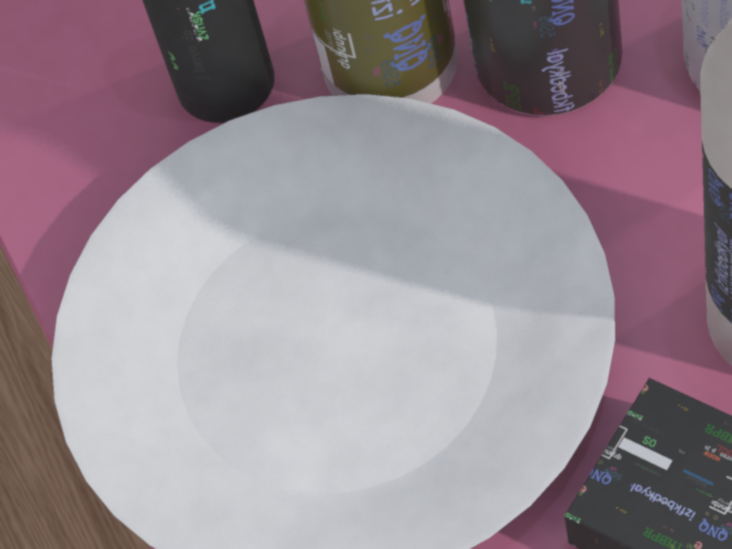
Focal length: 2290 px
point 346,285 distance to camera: 1091 millimeters
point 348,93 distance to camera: 1135 millimeters
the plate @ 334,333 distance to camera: 1078 millimeters
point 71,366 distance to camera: 1069 millimeters
